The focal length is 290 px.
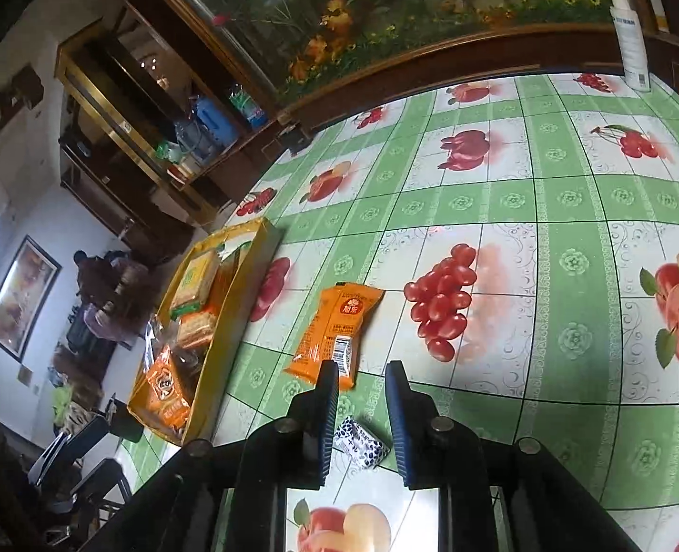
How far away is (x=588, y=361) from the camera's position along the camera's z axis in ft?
0.38

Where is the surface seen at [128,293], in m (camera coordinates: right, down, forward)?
(-2.338, 0.155, 2.625)

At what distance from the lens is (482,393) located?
146 millimetres

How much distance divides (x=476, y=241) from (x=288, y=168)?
1.466ft

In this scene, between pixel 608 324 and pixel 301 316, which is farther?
pixel 301 316

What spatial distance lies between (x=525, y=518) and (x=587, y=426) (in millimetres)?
110

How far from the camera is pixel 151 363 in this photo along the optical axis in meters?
0.30

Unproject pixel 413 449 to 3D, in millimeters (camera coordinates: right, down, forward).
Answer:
(19, 47, 67)

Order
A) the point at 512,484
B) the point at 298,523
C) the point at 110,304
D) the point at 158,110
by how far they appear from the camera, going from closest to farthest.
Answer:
1. the point at 512,484
2. the point at 298,523
3. the point at 158,110
4. the point at 110,304

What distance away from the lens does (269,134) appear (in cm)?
139.6

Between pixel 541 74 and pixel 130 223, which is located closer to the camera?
pixel 541 74

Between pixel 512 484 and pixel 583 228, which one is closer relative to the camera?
pixel 512 484

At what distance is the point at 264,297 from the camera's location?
32.9 cm

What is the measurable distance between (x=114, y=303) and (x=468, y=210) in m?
3.36

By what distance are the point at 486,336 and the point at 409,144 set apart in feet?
0.96

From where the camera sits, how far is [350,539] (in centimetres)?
12.6

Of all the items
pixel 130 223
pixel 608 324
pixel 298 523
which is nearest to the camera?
pixel 608 324

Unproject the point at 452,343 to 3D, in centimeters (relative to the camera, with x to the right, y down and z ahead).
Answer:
(7.3, 4.3, 17.5)

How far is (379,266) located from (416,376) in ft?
0.36

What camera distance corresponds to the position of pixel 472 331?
17.2 cm

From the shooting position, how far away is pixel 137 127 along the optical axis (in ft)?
5.12

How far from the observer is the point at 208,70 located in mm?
1224

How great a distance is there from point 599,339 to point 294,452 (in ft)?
0.56
